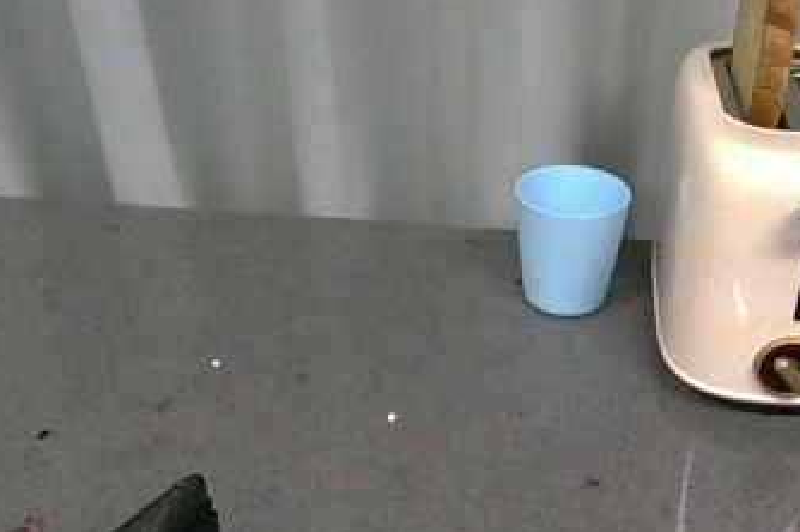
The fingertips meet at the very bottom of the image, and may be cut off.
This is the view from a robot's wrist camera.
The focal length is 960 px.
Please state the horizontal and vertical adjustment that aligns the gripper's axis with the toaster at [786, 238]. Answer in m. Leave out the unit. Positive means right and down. [0.131, 0.149]
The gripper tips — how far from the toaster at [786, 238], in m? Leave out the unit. 0.426
